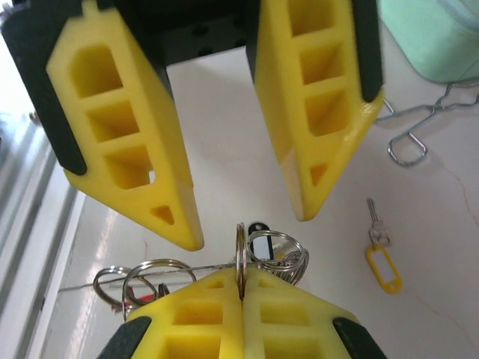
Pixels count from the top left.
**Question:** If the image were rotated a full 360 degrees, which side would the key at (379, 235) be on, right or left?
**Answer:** Right.

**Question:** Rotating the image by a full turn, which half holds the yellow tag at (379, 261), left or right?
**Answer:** Right.

